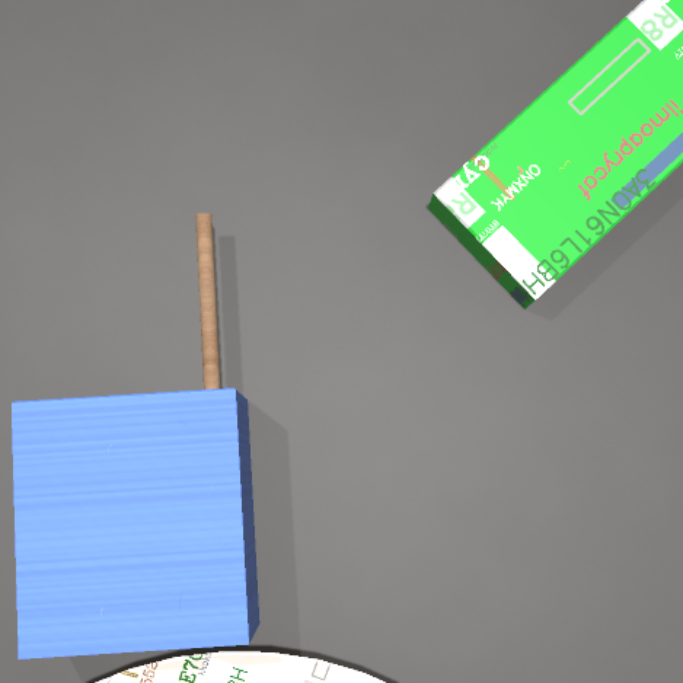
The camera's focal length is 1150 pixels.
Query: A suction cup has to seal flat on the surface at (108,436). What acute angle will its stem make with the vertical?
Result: approximately 0 degrees
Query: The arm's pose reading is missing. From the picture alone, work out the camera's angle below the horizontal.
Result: approximately 83 degrees
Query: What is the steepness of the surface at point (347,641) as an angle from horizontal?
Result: approximately 0 degrees
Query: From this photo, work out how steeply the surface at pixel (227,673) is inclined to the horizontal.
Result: approximately 26 degrees
